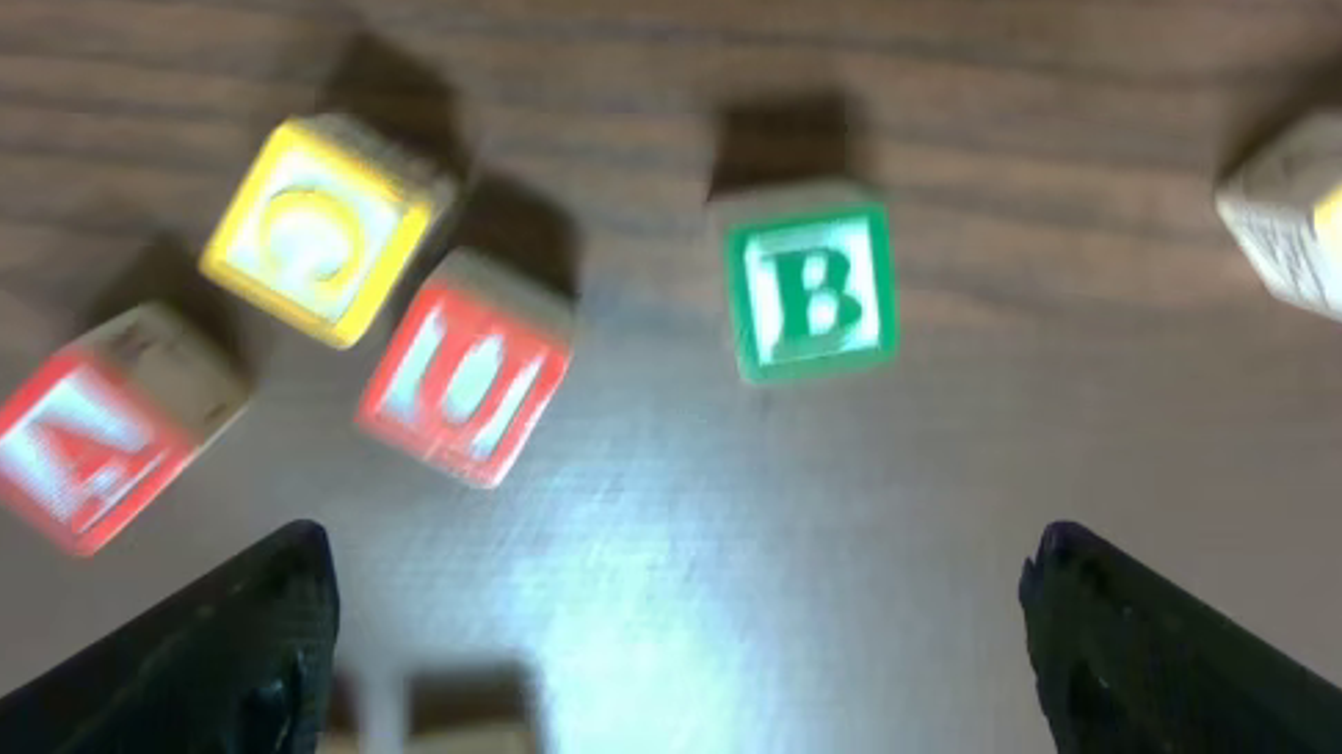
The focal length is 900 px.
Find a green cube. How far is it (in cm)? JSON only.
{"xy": [807, 233], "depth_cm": 16.0}
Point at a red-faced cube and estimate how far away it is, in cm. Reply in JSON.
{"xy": [476, 365], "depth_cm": 16.1}
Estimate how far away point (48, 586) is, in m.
0.197
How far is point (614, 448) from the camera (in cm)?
19.9
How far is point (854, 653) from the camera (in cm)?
21.4
